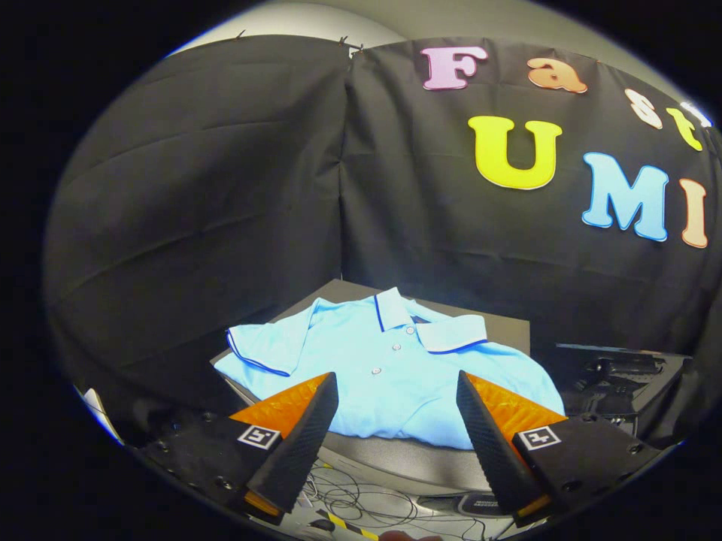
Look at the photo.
How far is pixel 517,132 from where the picture was taken?
57.6 centimeters
Is the light blue polo shirt seen at 383,361 or is pixel 381,170 the farther one from the camera?
pixel 381,170
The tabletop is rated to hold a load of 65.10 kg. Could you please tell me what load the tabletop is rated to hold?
The tabletop is rated to hold 65.10 kg.
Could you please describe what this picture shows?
A light blue polo shirt lies on a table between two gripper jaws, in front of black curtains with colourful letters on them.
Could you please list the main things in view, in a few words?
Polo shirt, colourful letters, black curtains, gripper jaws, cables
So how far is the light blue polo shirt seen at 383,361 from pixel 381,170?
77.1 centimeters
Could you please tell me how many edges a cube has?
A cube has 12 edges.
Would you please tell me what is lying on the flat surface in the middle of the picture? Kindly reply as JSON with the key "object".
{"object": "light blue polo shirt"}
